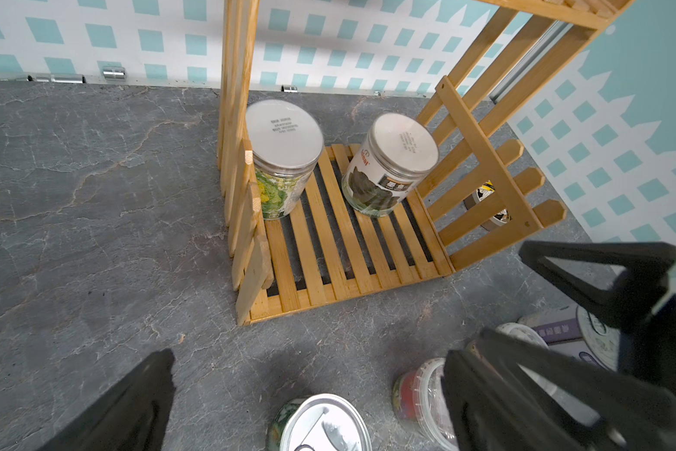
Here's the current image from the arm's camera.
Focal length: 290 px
Q: State the distance between the gripper fingertips and the white-lidded jar at (285, 132). Answer in a sentence.
A: The straight-line distance between the gripper tips and the white-lidded jar at (285, 132) is 22.7 cm.
Q: What horizontal-and-vertical displacement aligns the gripper with the tin can at (316, 434)? Answer in a sentence.
A: To center the tin can at (316, 434) on the tool axis, the gripper moves 0.9 cm right and 16.5 cm down.
Q: how far in front of the tool tip is the tin can at (316, 434), along the approach
Answer in a sentence.
A: Along where the gripper points, the separation between its tips and the tin can at (316, 434) is 6.5 cm.
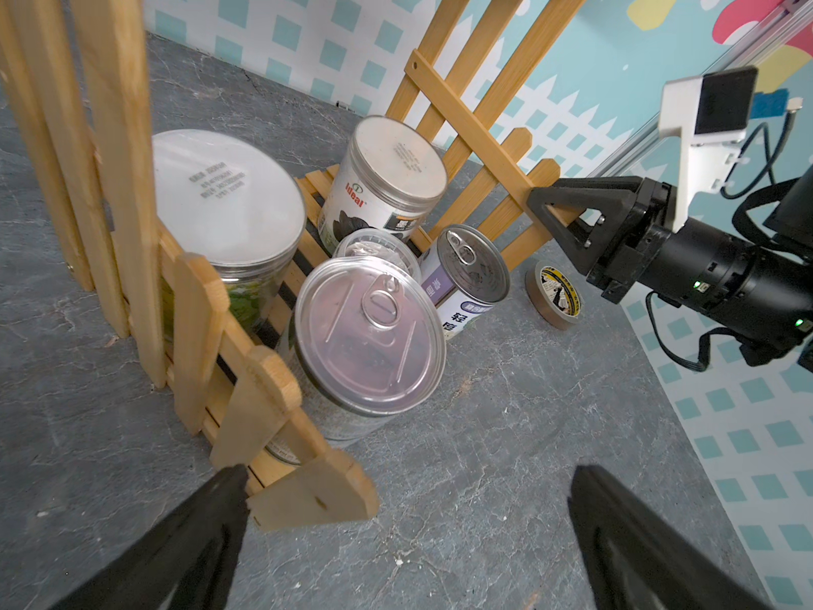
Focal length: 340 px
Q: State the distance between the gripper fingertips and the tall can at (392, 179). Answer in a sentence.
A: The straight-line distance between the gripper tips and the tall can at (392, 179) is 20.5 cm.
Q: What horizontal-and-vertical displacement aligns the gripper with the silver tin can at (361, 344)? Answer in a sentence.
A: To center the silver tin can at (361, 344) on the tool axis, the gripper moves 2.0 cm left and 0.1 cm up.
Q: how far in front of the tool tip is the silver tin can at (361, 344), along the approach
Answer in a sentence.
A: Along where the gripper points, the separation between its tips and the silver tin can at (361, 344) is 6.4 cm.
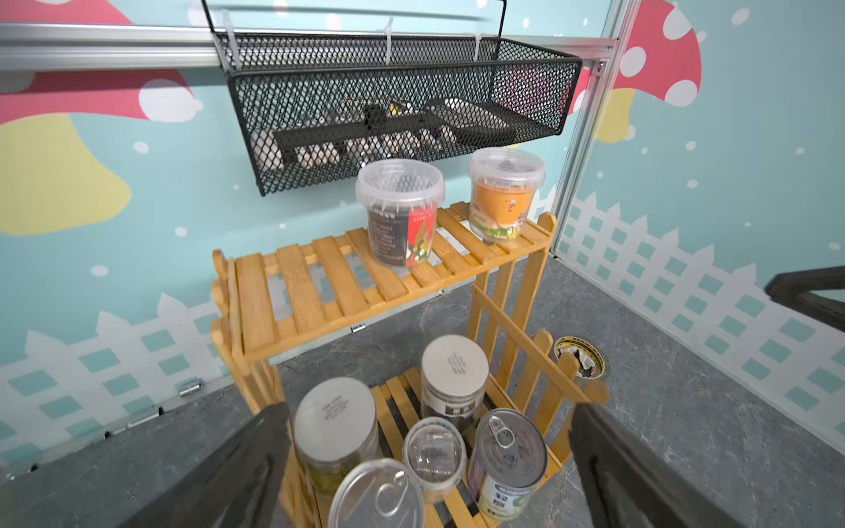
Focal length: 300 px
Q: State the distance between the gripper fingertips and the tall can at (508, 460). Answer in a sentence.
A: The straight-line distance between the gripper tips and the tall can at (508, 460) is 26.6 cm.
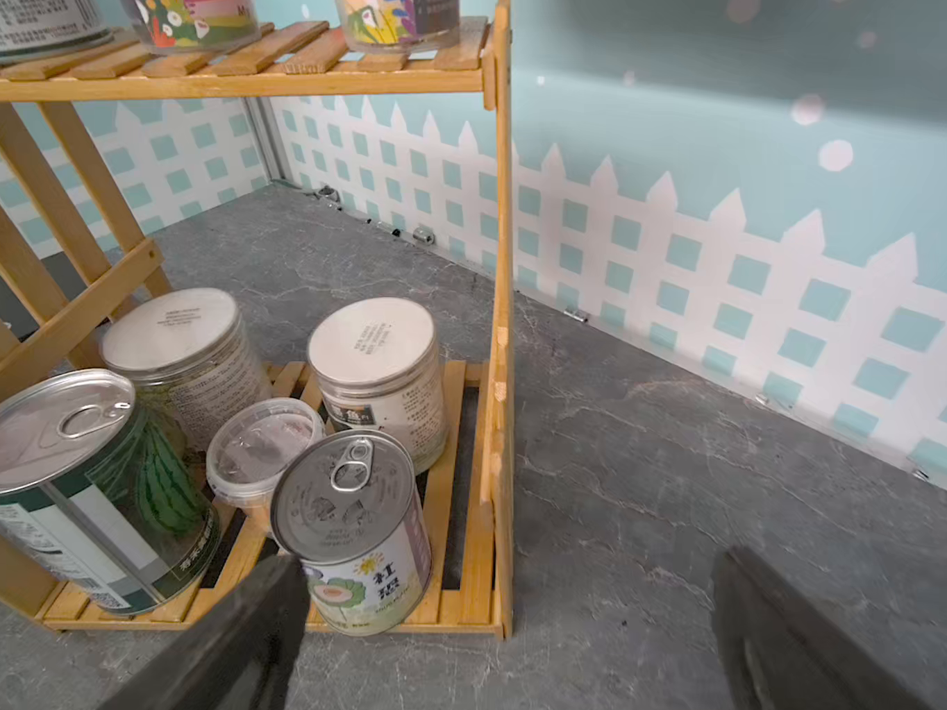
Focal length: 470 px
Q: State the distance between the gripper fingertips and the silver tin can at (375, 341). Answer in a sentence.
A: The straight-line distance between the gripper tips and the silver tin can at (375, 341) is 23.7 cm.
